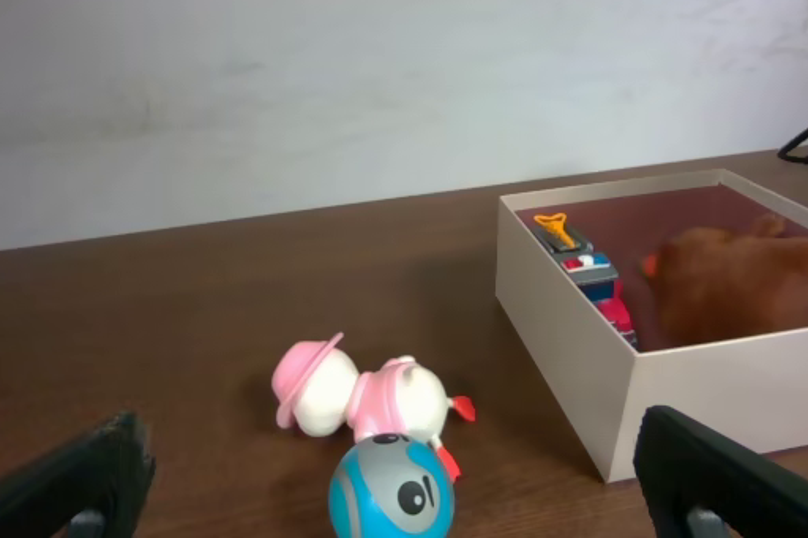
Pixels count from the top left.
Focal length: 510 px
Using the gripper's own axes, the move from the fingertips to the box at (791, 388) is 20cm right, 10cm down and 13cm forward.
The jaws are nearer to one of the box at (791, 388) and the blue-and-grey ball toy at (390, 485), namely the blue-and-grey ball toy.
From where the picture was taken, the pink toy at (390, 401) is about 28cm away.
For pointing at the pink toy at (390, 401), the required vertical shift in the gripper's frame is down.
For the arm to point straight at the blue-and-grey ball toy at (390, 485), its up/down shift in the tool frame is 11cm down.
